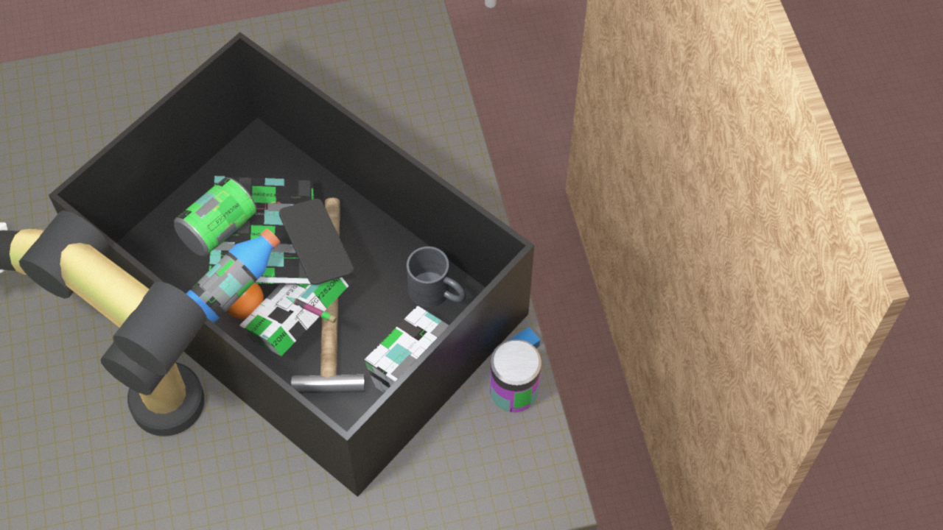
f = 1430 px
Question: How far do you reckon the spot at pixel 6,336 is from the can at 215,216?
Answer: 0.40 m

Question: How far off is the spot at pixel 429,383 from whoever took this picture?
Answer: 2.07 m

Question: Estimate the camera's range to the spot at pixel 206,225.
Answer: 2.16 m

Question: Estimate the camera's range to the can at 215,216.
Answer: 2.17 m

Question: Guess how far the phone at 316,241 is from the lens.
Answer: 2.20 m

